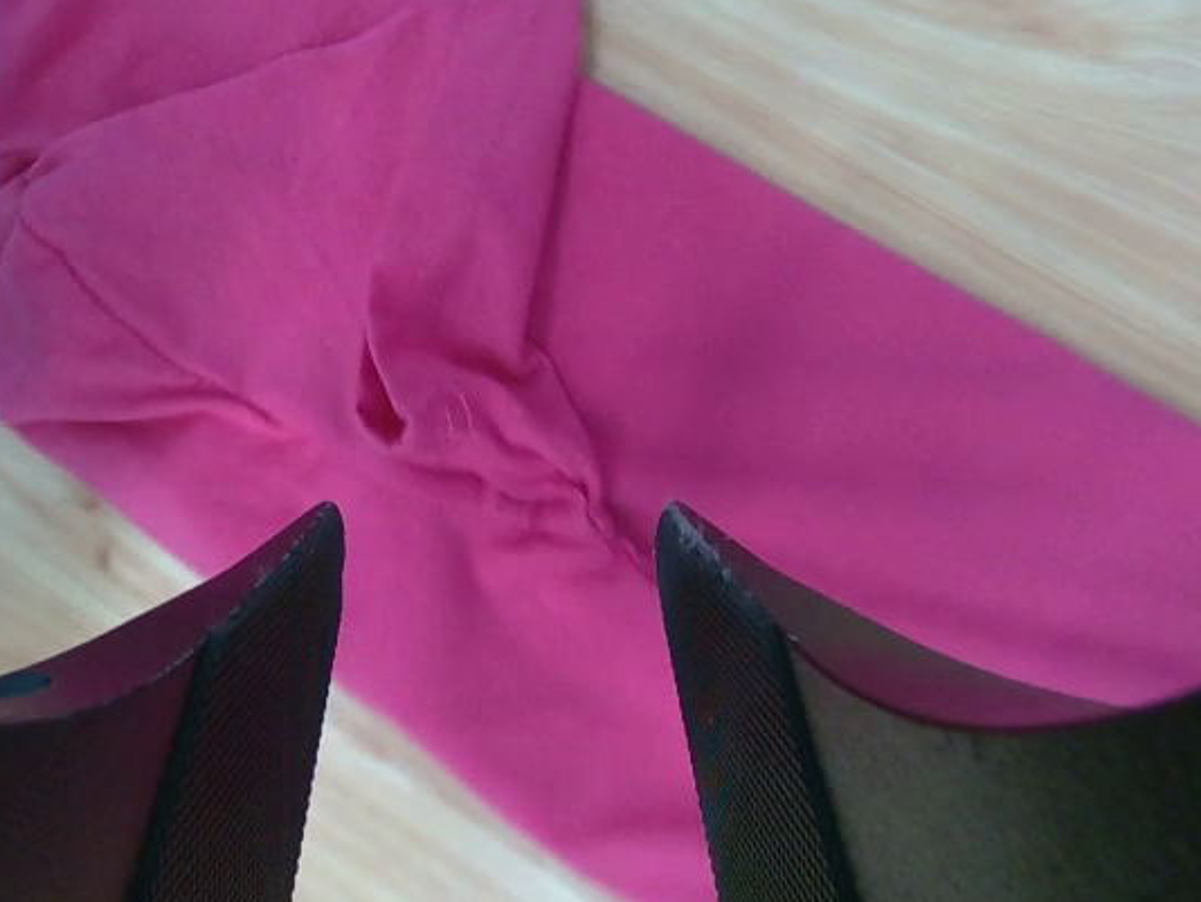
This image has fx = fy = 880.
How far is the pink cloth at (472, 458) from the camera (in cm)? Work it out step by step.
Actual size ≈ 17.2 cm
Opposite edges: (341, 641), (698, 146)
Apparent size = √((698 − 341)² + (641 − 146)²) = 610 px
Distance from the camera = focal length × actual size ÷ apparent size = 880 × 17.2 ÷ 610 = 24.8 cm
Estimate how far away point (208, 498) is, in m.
0.257
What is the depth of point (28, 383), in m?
0.249
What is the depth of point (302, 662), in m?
0.119
